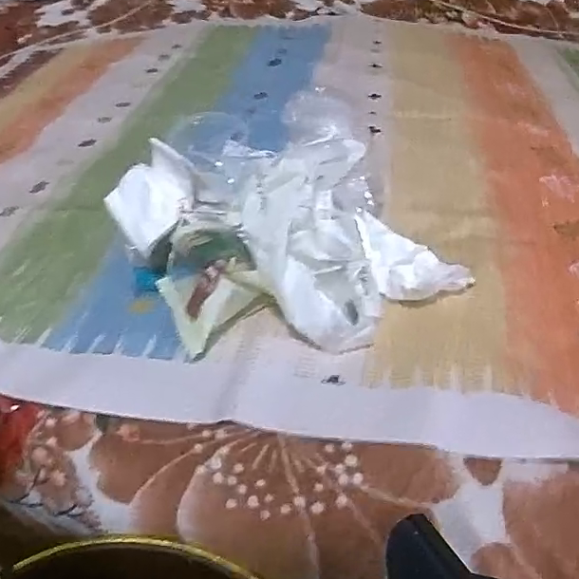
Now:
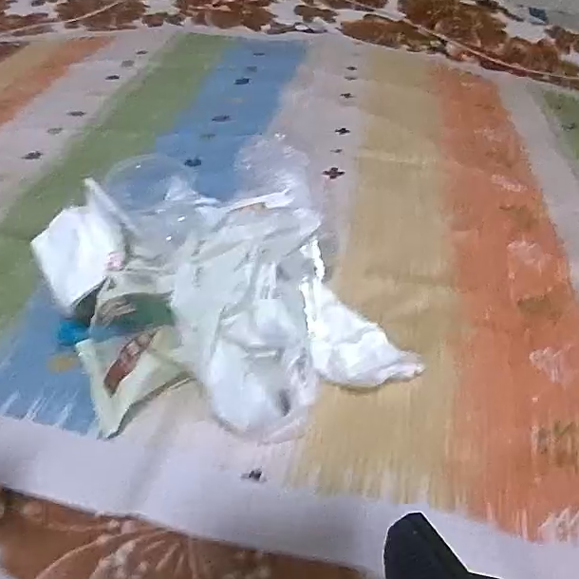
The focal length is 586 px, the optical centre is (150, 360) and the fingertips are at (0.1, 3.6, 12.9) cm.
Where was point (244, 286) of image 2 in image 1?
[306, 205]
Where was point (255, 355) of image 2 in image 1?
[322, 270]
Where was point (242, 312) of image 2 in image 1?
[307, 230]
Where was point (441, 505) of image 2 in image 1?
[507, 391]
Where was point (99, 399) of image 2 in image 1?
[182, 325]
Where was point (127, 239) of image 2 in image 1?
[194, 185]
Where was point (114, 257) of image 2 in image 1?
[184, 202]
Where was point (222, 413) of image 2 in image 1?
[298, 323]
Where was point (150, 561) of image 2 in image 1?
[245, 462]
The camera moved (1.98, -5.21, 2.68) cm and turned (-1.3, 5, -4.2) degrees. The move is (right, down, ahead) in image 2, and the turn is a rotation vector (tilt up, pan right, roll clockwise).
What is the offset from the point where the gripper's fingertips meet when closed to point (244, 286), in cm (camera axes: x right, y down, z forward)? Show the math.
Match in image 1: (306, 205)
Lens distortion: too large to triangulate
Estimated depth ≈ 30.8 cm
Right of the camera ≈ 5.1 cm
Down from the camera ≈ -4.0 cm
From the fingertips = (right, down, depth) - fingertips = (5.1, -4.0, 30.8) - (0.1, 3.6, 12.9) = (5.0, -7.6, 17.9) cm
Between the fingers? no
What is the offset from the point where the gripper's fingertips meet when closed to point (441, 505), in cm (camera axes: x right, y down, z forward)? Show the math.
Match in image 1: (507, 391)
Lens distortion: too large to triangulate
Estimated depth ≈ 27.8 cm
Right of the camera ≈ 15.6 cm
Down from the camera ≈ 7.8 cm
From the fingertips = (right, down, depth) - fingertips = (15.6, 7.8, 27.8) - (0.1, 3.6, 12.9) = (15.5, 4.2, 14.9) cm
Between the fingers? no
